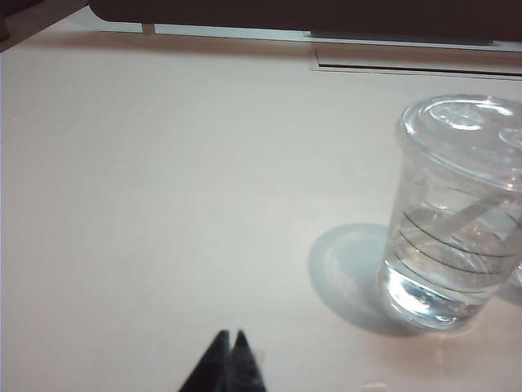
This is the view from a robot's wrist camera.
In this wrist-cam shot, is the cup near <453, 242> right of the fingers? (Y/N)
Y
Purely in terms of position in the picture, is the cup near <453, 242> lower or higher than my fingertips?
higher
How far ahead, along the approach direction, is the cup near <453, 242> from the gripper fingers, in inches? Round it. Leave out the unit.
3
